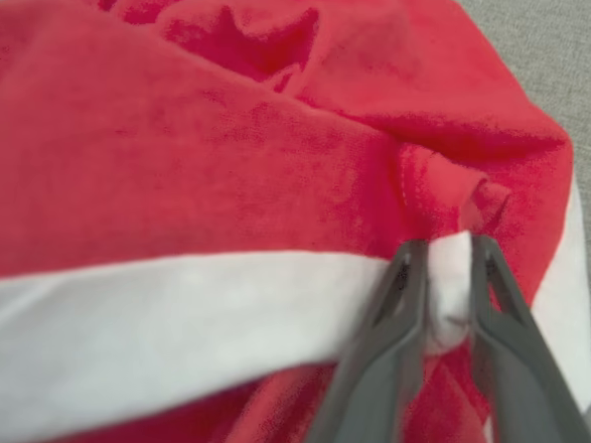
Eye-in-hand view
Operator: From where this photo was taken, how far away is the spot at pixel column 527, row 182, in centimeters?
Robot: approx. 10.9 cm
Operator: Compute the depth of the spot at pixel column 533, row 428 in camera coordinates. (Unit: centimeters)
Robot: approx. 5.8 cm
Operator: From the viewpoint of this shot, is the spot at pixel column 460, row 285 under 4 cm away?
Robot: no
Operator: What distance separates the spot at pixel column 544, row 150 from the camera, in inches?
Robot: approx. 4.3 in
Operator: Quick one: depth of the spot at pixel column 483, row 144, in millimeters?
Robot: approx. 109 mm
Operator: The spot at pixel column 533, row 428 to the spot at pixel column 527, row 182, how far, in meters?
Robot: approx. 0.067 m
